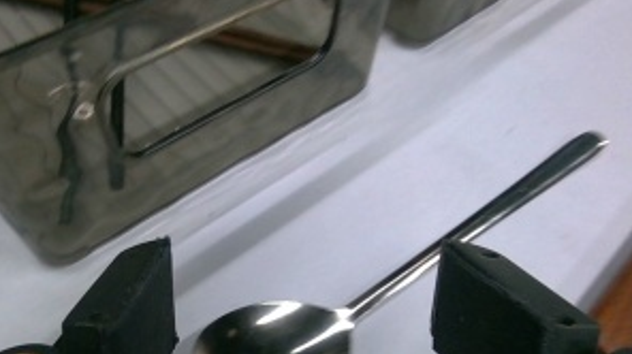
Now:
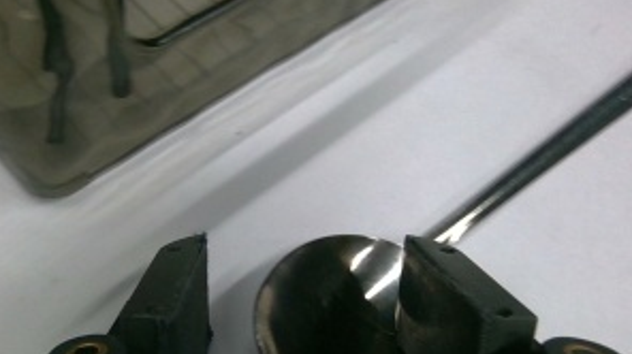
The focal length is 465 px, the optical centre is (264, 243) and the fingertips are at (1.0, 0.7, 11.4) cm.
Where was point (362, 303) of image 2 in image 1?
out of view
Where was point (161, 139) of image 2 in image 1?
[148, 219]
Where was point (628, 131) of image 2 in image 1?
[529, 215]
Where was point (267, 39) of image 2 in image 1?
[239, 139]
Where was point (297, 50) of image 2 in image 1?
[263, 147]
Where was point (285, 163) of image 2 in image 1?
[247, 239]
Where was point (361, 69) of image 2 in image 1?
[315, 162]
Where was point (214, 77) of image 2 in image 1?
[194, 169]
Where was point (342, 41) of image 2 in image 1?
[300, 139]
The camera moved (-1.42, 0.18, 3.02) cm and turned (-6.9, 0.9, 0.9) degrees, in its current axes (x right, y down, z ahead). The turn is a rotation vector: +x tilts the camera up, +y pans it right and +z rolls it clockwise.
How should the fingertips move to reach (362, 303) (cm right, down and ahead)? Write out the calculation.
Same point in image 1: out of view, so can't triangulate
Depth by eye ~ 9.5 cm
Right of the camera = (x - centre x) * depth / focal length = (362 - 264) * 9.5 / 465 = 2.0 cm
Down from the camera = (y - centre y) * depth / focal length = (303 - 243) * 9.5 / 465 = 1.2 cm
From the fingertips = (right, down, depth) - fingertips = (2.0, 1.2, 9.5) - (1.0, 0.7, 11.4) = (1.0, 0.5, -1.9) cm
Would closing now pinch that exact spot? yes
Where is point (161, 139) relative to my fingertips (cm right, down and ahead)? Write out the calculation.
Same point in image 1: (148, 219)
Lens distortion: small
Without the rotation = (148, 219) rotated by (6.9, -0.9, -0.9) degrees = (138, 164)
Disparity in y = 164 - 139 = 25 px
Pixels from centre = 164 - 243 = -79 px
Depth = (focal length * move down - pixels from centre * move ahead) / disparity = (465 * 0.18 - (-79) * 3.02) / 25 = (83.7 - (-238.58)) / 25 = 322.28 / 25 = 12.9 cm
Right of the camera = (x - centre x) * depth / focal length = (161 - 264) * 12.9 / 465 = -2.9 cm
Down from the camera = (y - centre y) * depth / focal length = (139 - 243) * 12.9 / 465 = -2.9 cm
From the fingertips = (right, down, depth) - fingertips = (-2.9, -2.9, 12.9) - (1.0, 0.7, 11.4) = (-3.9, -3.6, 1.5) cm
Would closing now pinch that exact spot? no
